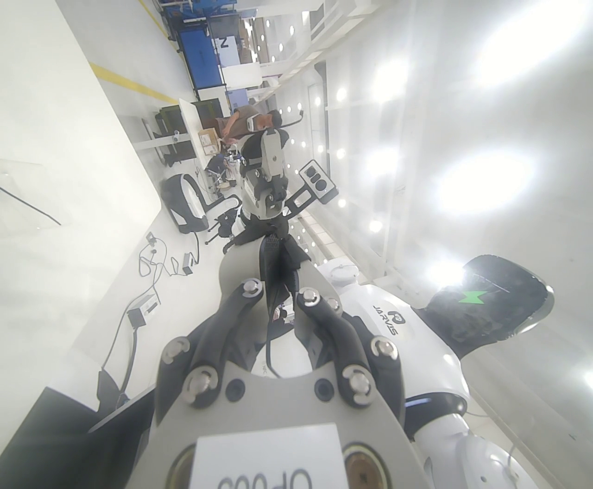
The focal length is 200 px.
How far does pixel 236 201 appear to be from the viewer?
299.4cm

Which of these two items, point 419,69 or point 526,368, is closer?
point 526,368

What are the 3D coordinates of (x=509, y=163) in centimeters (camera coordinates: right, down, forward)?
(296.3, -105.6, 273.3)

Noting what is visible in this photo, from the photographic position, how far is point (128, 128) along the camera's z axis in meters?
2.052

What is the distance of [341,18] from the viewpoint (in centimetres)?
408.3

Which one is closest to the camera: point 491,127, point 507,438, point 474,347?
point 474,347

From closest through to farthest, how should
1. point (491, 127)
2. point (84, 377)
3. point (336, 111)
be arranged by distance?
point (84, 377), point (491, 127), point (336, 111)

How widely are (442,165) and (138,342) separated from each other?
15.105ft

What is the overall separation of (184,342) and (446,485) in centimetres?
47.6

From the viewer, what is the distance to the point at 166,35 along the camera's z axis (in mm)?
4526

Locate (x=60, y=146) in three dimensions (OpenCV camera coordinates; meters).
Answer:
(-0.426, -0.184, 0.393)

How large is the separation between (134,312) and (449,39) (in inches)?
198.35

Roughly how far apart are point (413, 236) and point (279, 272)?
4.943 metres

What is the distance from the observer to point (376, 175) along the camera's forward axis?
470.1 centimetres

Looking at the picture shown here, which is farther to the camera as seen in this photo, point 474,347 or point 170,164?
point 170,164

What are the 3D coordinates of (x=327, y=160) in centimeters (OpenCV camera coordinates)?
(126.6, -246.1, 614.6)

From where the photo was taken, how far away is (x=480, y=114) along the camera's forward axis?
285.7cm

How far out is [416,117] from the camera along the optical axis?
11.918 feet

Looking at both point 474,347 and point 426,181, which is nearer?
point 474,347

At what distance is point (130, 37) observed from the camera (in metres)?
2.698

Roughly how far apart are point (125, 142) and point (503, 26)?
426.3cm

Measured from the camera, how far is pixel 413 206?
4.105m

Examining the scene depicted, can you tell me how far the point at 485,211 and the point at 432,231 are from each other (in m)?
0.887
